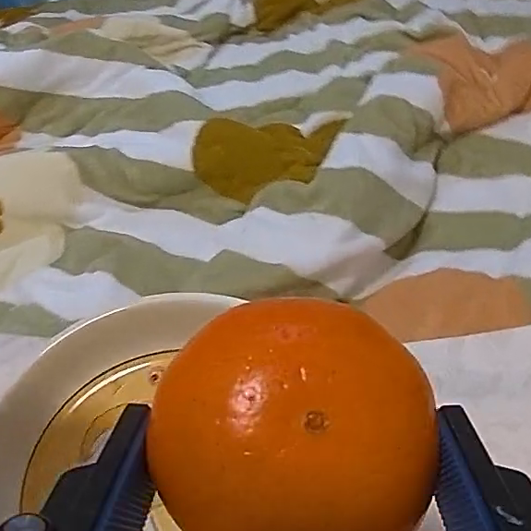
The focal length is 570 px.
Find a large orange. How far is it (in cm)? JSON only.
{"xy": [292, 434], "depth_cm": 8.8}
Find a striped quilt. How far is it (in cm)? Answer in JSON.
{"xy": [456, 154], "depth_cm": 67.2}
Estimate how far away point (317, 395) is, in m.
0.091
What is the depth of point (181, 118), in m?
0.709
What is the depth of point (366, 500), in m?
0.087
